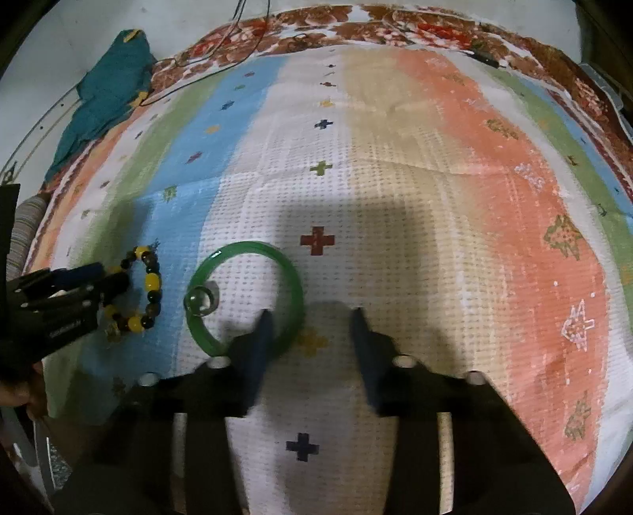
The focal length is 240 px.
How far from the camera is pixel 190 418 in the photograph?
48 millimetres

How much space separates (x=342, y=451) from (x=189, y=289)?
0.129 metres

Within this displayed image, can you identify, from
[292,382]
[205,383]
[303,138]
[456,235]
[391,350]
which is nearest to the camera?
[205,383]

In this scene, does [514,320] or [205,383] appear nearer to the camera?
[205,383]

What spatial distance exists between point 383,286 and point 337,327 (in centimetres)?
3.2

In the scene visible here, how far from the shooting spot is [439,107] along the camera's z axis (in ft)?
0.652

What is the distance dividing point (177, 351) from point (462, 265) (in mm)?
176

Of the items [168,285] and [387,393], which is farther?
[168,285]

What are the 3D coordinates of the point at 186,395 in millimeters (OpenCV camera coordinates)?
(-38, 40, 56)

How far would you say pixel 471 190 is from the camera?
0.141 meters

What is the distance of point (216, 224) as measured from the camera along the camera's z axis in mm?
162

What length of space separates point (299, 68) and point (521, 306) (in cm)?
41.7

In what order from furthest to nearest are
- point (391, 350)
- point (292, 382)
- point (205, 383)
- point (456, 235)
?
point (456, 235)
point (292, 382)
point (391, 350)
point (205, 383)

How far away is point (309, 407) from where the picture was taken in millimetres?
100

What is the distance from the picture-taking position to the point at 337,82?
254 millimetres

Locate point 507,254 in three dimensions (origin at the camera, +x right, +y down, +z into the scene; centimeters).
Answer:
(12.0, -0.3, 11.8)

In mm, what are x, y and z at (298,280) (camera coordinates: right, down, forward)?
(-9, 12, 132)

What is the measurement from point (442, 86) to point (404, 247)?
26.8 cm

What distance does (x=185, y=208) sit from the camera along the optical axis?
179 millimetres

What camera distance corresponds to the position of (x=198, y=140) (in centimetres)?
23.5

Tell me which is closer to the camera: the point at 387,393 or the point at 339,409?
the point at 387,393

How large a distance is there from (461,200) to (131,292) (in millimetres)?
252

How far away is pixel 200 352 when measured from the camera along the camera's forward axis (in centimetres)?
12.2
